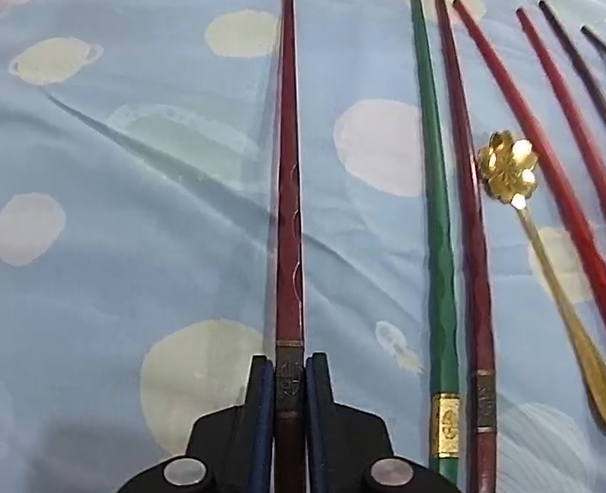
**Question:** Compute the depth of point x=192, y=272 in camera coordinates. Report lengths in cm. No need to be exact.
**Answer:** Approx. 17 centimeters

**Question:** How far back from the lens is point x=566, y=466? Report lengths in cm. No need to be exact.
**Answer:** Approx. 14 centimeters

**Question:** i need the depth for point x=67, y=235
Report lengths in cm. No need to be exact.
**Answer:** Approx. 17 centimeters

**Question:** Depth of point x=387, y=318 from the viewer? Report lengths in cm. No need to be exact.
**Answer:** Approx. 16 centimeters

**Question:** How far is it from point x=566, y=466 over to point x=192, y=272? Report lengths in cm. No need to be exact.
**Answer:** Approx. 14 centimeters

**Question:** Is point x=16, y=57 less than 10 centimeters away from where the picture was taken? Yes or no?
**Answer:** No

